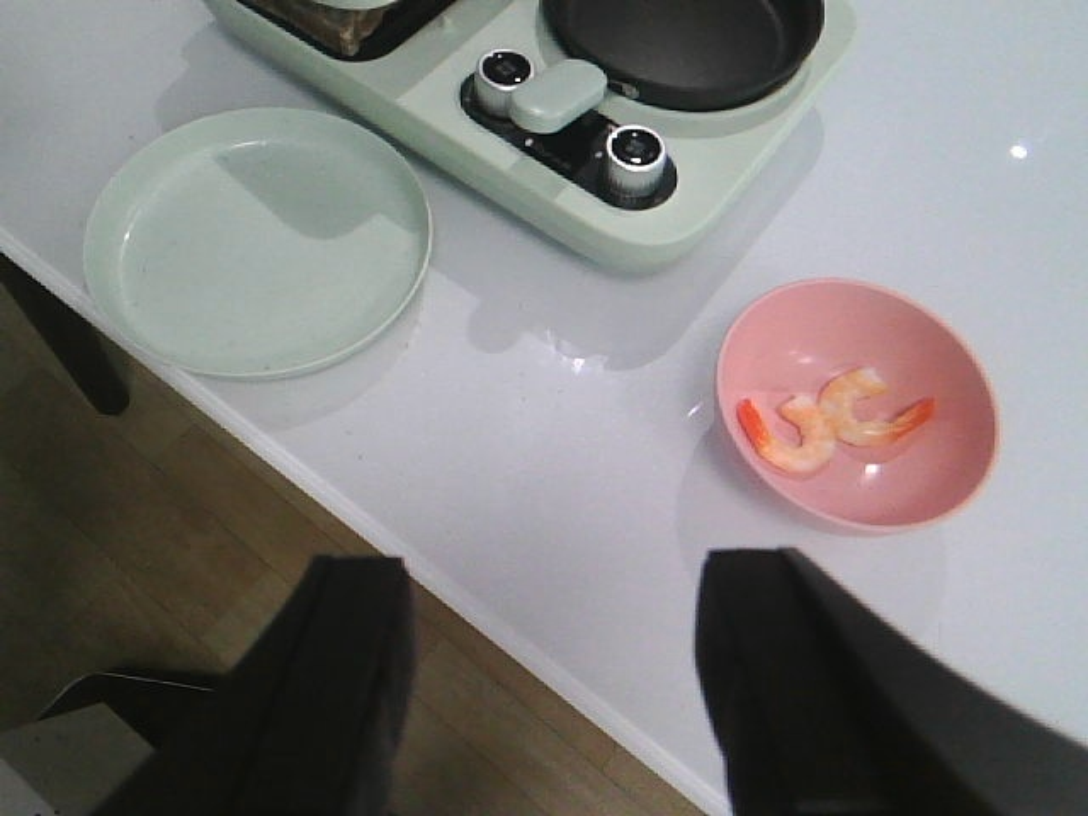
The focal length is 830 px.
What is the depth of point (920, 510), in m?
0.39
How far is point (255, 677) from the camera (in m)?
0.09
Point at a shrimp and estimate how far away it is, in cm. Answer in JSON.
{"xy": [806, 458], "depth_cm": 42.7}
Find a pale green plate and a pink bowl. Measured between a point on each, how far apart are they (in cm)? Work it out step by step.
Pale green plate: pixel (259, 242), depth ≈ 47.5 cm
Pink bowl: pixel (806, 332), depth ≈ 43.9 cm
Offset across the image ≈ 30.3 cm
Depth offset = 47.5 - 43.9 = 3.6 cm
Total distance = sqrt(offset across the image^2 + depth offset^2) = sqrt(30.3^2 + 3.6^2) = 30.5 cm
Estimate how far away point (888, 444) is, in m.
0.43
